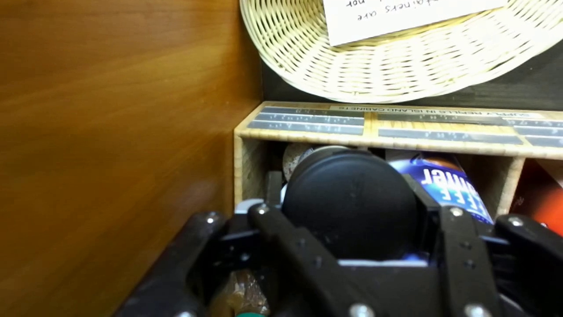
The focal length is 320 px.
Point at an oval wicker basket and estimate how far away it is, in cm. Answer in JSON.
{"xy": [423, 62], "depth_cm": 24.3}
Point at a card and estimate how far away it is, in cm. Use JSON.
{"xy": [360, 19], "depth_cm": 25.7}
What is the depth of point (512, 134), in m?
0.218
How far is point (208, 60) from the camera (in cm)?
20.1
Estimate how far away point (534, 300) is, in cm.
10.8
